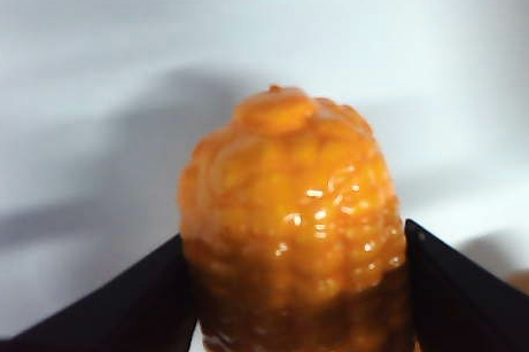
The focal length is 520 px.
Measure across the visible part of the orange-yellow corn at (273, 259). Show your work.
True size: about 4.4 cm
Edge pixels: (194, 273), (405, 237)
Size in the image = sqrt((405 - 194)^2 + (273 - 237)^2) = 214 px
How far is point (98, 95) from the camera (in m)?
0.179
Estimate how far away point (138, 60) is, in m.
0.183
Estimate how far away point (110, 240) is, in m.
0.178
